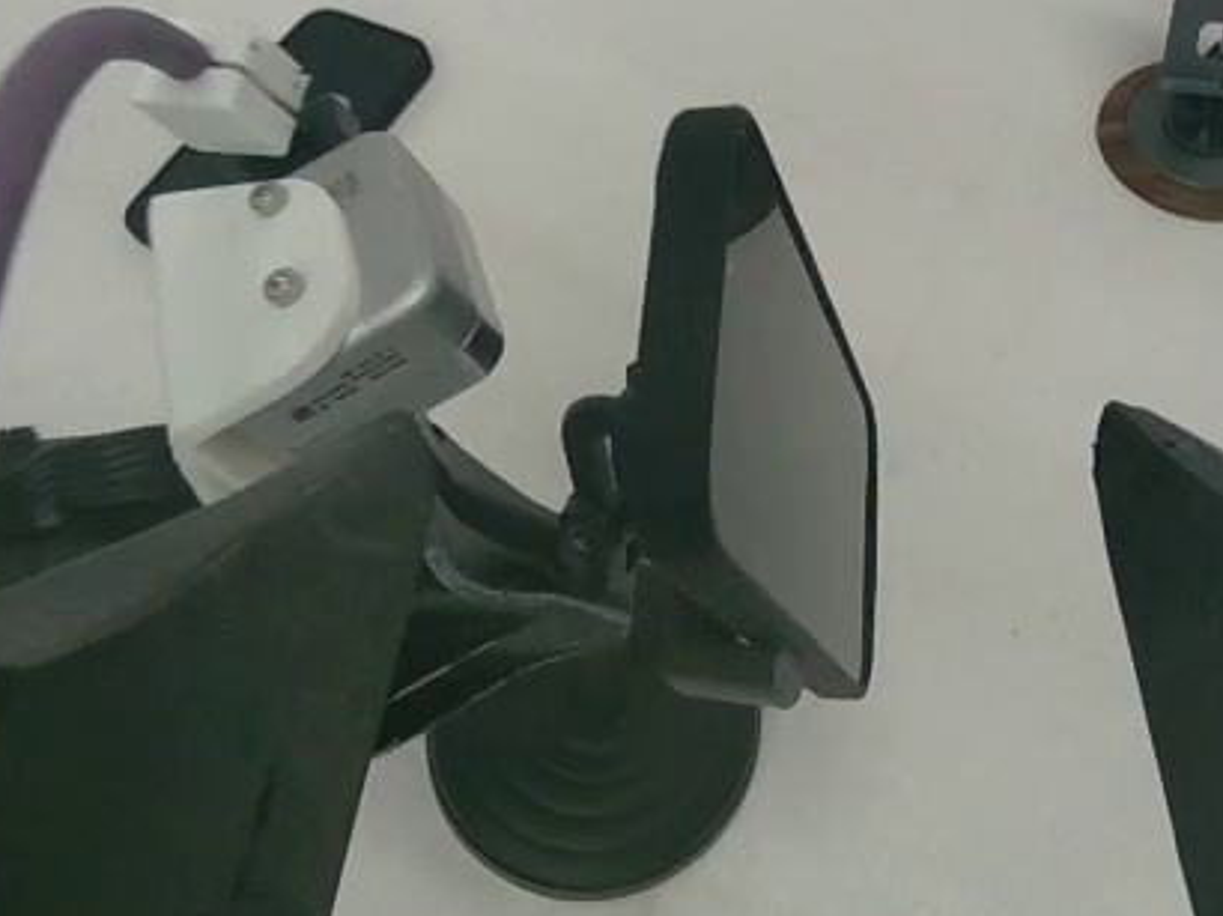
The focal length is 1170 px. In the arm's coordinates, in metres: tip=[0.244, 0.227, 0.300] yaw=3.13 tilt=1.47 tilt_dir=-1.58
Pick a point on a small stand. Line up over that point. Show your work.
Small stand: at (1197, 132)
Where the gripper would land: (777, 823)
Error right in the image ≈ 0.195 m
Error up in the image ≈ 0.292 m
Image right, in the arm's axes = (cos(yaw), sin(yaw)) = (cos(3.13), sin(3.13)) = (-1.000, 0.012)
Image up, in the arm's axes = (-sin(yaw), cos(yaw)) = (-0.012, -1.000)
Move = error right · image right + error up · image up = 0.195 · (-1.000, 0.012) + 0.292 · (-0.012, -1.000) = (-0.199, -0.290) m
New position = tip + move = (0.244, 0.227) + (-0.199, -0.290) = (0.045, -0.063) m
Distance to move = √((-0.199)² + (-0.290)²) = 0.352 m
Lined up before moving (within 0.02 m)? 0.352 ≥ 0.02, so no
